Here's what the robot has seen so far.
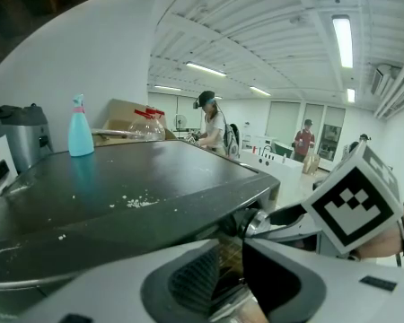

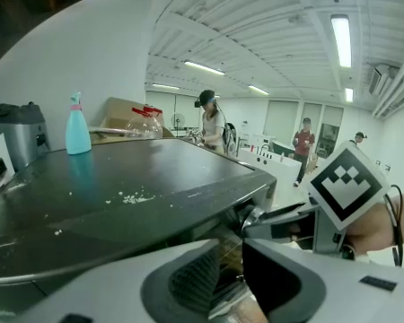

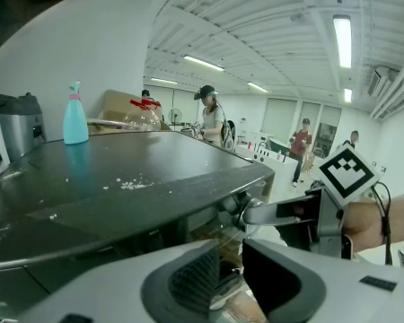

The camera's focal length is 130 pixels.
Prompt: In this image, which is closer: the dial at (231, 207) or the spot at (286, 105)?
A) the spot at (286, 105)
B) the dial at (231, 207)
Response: B) the dial at (231, 207)

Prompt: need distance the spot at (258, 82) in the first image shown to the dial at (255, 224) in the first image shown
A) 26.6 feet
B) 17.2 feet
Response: B) 17.2 feet

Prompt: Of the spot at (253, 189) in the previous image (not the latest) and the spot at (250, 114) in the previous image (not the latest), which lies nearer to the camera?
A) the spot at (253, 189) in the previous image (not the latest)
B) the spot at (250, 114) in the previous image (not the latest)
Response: A) the spot at (253, 189) in the previous image (not the latest)

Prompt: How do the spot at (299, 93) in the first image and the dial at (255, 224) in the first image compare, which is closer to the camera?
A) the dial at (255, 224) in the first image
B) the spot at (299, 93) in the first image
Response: A) the dial at (255, 224) in the first image

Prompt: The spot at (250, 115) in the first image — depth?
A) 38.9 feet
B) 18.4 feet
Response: B) 18.4 feet

